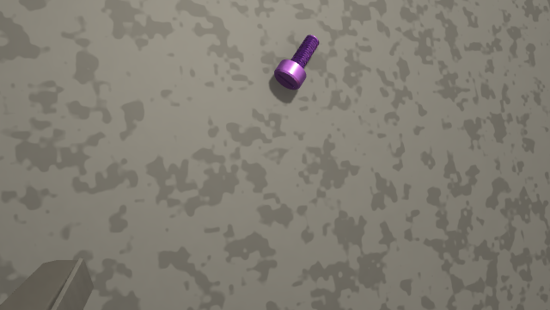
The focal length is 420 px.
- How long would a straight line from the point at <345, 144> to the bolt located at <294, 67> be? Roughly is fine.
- Roughly 2 inches.
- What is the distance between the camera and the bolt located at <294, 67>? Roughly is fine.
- Roughly 8 inches.
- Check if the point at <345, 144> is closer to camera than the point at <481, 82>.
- Yes.
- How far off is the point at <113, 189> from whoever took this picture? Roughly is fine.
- Roughly 7 inches.
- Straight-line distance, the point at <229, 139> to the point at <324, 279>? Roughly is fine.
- Roughly 3 inches.
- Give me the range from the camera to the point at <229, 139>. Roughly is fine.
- Roughly 8 inches.
